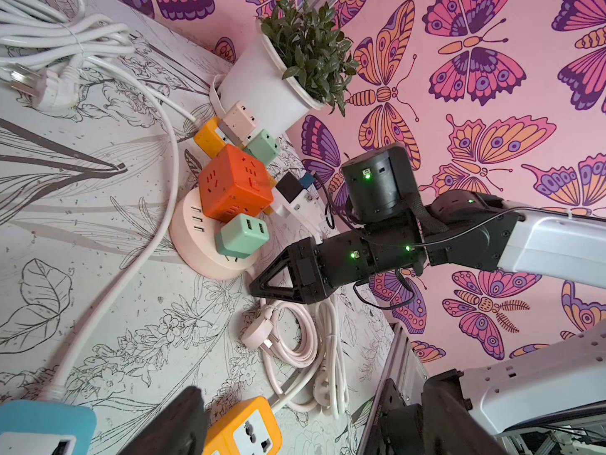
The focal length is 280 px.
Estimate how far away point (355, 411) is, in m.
0.41
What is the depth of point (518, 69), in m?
0.53
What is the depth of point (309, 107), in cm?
48.0
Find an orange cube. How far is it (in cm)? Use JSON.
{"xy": [234, 179], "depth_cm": 29.7}
